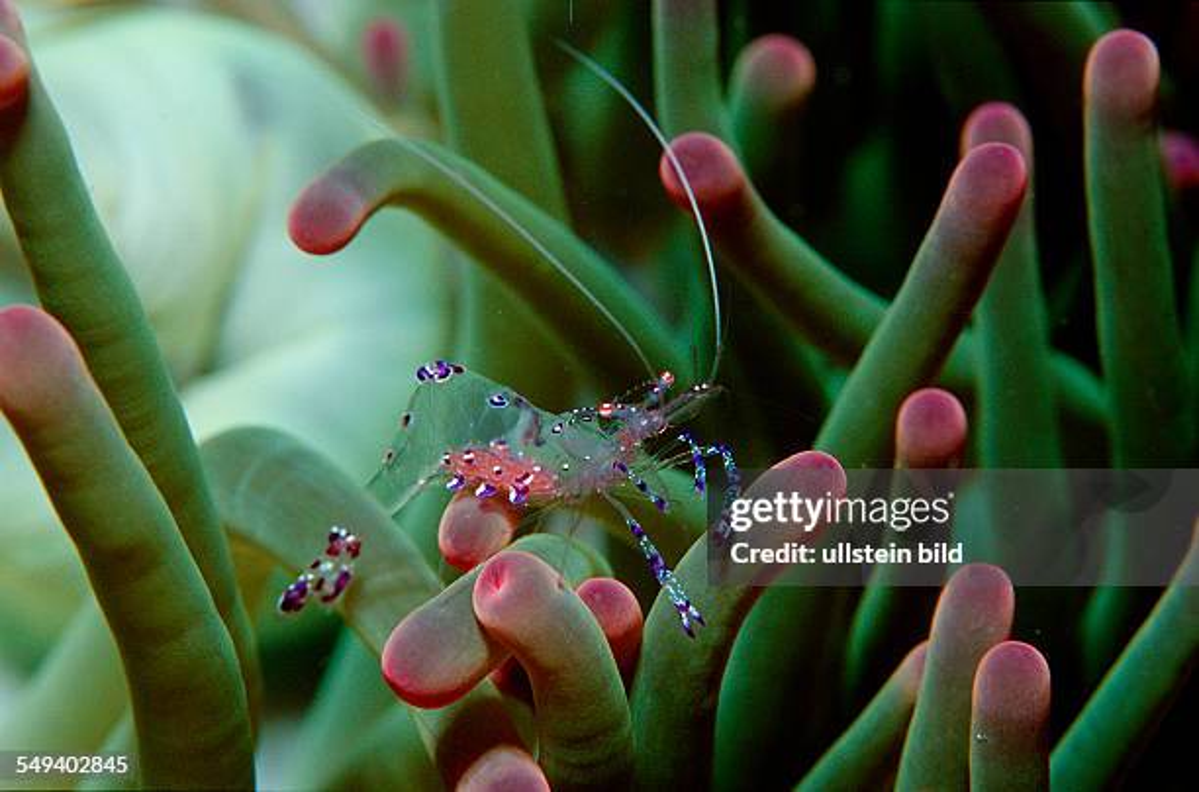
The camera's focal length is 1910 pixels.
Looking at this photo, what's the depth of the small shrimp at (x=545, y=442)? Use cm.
Estimated at 8.4 cm.
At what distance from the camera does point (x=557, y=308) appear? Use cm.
I'd estimate 8.8 cm.
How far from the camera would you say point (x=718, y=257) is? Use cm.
Depth: 9.0 cm.
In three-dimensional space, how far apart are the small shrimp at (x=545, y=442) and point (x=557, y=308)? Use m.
Best guess: 0.007 m.
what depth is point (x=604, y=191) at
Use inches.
I'd estimate 3.8 in.
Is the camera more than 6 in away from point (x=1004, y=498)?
no
